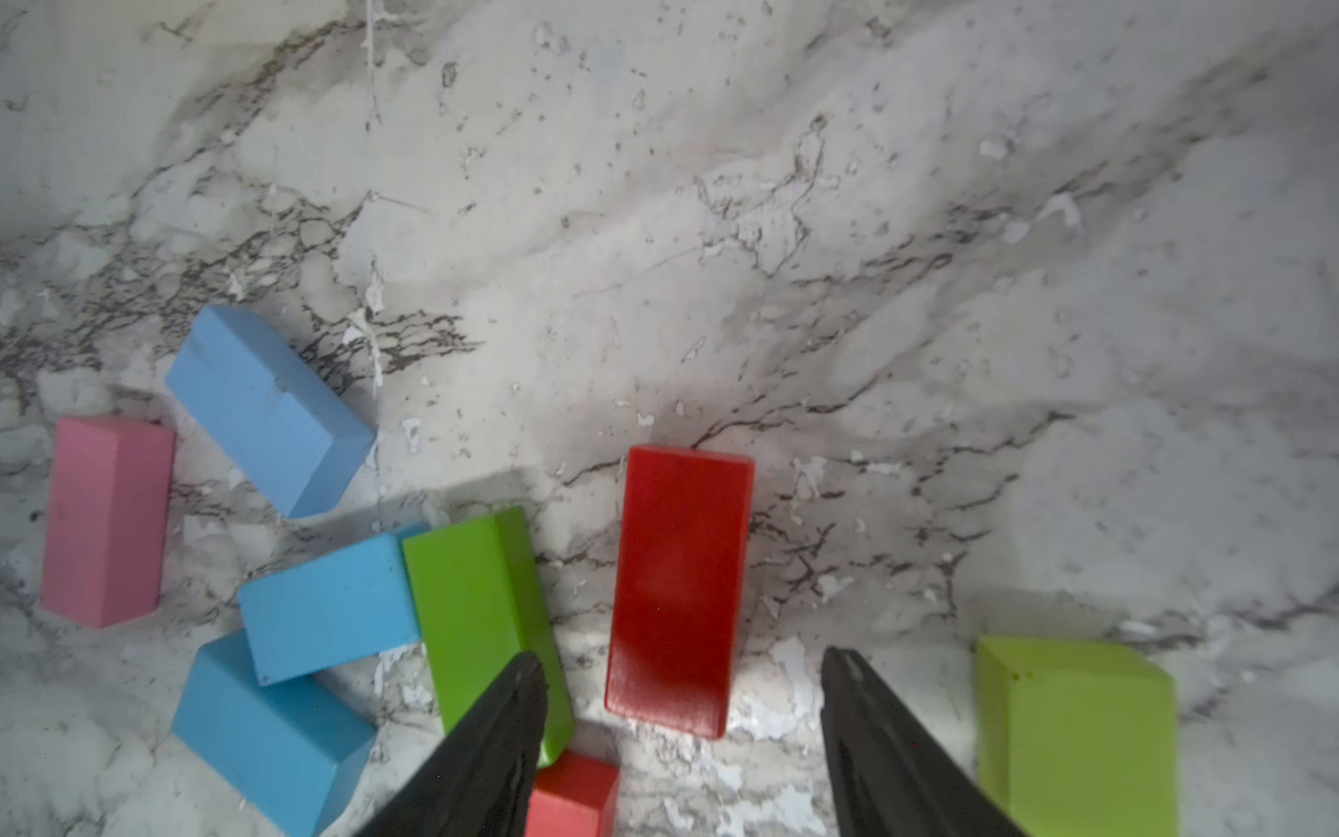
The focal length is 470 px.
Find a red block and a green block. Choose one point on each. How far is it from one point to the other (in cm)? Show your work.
Red block: at (681, 579), depth ≈ 10.9 cm
Green block: at (471, 602), depth ≈ 12.0 cm
Difference in the image plane ≈ 5.4 cm
Depth difference = 12.0 - 10.9 = 1.1 cm
Distance = √(difference in the image plane² + depth difference²) = √(5.4² + 1.1²) = 5.5 cm
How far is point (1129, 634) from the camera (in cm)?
10.3
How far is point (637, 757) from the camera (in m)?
0.13
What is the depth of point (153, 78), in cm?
16.3
